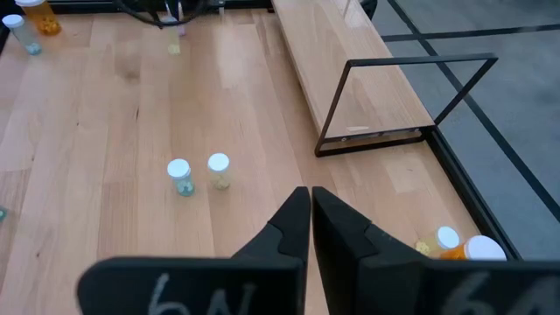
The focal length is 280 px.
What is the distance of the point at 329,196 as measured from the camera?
0.096 metres

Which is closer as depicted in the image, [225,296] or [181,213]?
[225,296]

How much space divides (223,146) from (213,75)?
0.532 ft

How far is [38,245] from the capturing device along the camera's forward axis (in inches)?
13.46

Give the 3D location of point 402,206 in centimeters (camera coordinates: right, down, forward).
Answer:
(18.5, 7.9, 42.6)

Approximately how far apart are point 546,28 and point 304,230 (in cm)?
346.9

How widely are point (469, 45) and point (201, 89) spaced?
95.20 inches

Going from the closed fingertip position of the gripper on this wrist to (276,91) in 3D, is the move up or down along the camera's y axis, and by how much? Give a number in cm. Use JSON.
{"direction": "up", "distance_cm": 13.6}

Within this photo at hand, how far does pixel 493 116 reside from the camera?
1747mm

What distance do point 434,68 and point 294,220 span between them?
2.236 metres

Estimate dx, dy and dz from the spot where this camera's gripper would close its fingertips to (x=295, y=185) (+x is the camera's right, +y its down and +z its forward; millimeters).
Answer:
(12, 29, 317)

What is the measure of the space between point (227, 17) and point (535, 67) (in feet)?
8.276

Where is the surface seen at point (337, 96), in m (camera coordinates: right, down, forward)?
(0.072, -0.073, 0.357)

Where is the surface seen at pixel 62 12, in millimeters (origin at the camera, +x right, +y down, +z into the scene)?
(-449, -293, 575)

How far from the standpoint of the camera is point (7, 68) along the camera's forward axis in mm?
485

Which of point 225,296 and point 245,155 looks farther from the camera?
point 245,155

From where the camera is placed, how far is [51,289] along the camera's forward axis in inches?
12.57

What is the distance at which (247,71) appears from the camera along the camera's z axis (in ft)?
1.796

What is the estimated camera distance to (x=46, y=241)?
0.345 m

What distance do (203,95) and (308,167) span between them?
0.227m

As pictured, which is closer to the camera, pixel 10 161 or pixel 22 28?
pixel 10 161

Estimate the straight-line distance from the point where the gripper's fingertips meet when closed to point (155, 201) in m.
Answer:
0.337

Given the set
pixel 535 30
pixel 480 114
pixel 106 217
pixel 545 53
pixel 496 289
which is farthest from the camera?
pixel 535 30

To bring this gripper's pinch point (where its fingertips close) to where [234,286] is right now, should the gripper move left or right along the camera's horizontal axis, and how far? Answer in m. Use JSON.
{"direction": "left", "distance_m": 0.016}

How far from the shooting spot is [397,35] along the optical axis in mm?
2116

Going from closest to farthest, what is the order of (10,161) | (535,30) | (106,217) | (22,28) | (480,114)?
(106,217) → (10,161) → (22,28) → (480,114) → (535,30)

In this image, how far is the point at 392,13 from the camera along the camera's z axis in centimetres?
228.2
